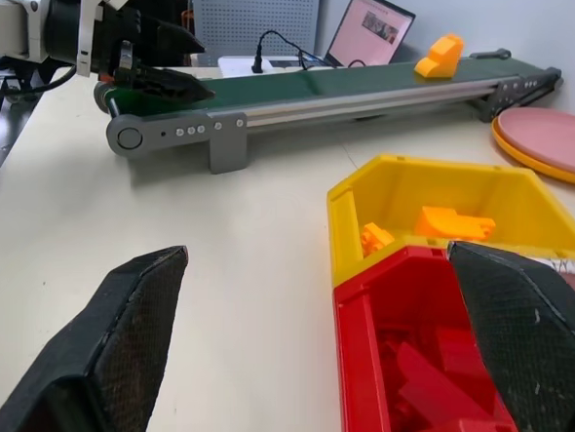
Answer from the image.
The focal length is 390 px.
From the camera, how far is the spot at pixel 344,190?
344 millimeters
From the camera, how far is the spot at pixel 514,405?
74 millimeters
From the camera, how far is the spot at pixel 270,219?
371 millimeters
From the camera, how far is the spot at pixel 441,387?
196 millimeters
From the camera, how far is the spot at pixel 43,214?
349 millimeters
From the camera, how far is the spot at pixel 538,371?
68 millimeters
